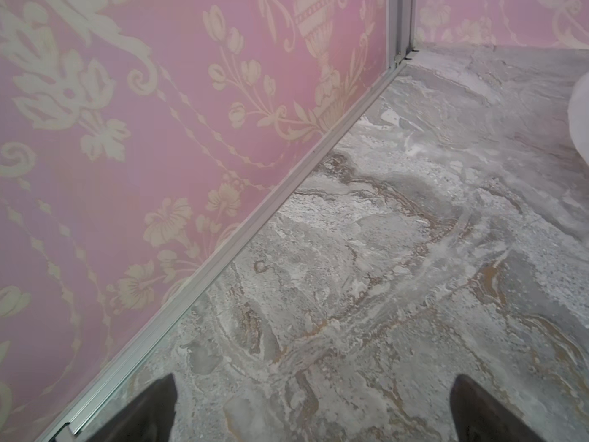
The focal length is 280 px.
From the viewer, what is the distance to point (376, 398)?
6.55 inches

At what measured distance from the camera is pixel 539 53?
357 mm

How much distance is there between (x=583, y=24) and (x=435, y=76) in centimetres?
19.7

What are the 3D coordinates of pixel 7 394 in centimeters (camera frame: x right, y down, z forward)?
(-21.8, 12.5, 22.8)

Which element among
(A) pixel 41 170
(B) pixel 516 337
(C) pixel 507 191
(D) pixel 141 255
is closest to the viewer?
(B) pixel 516 337

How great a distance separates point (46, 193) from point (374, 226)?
24.7 centimetres

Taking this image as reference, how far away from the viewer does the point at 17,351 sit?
225 mm

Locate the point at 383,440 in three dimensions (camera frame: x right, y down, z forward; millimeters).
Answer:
(50, 115, 153)

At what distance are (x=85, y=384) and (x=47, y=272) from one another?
11.7 cm

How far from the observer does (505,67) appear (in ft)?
1.17

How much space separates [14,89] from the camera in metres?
0.18

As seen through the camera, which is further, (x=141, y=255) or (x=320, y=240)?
(x=141, y=255)

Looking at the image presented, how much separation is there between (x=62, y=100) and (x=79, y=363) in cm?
20.6

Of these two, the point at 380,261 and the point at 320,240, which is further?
the point at 320,240

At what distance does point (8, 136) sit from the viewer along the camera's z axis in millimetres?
187

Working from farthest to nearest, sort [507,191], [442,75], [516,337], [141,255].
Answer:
[442,75], [141,255], [507,191], [516,337]

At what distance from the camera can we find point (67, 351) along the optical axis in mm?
252

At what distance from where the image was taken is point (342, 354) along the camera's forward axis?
0.614ft

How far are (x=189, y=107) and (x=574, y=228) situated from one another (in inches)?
12.94

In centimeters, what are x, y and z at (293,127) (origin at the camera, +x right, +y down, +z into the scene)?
(0.0, -11.5, 38.2)

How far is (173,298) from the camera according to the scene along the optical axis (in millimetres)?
317

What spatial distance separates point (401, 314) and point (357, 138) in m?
0.21

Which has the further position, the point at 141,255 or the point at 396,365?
the point at 141,255
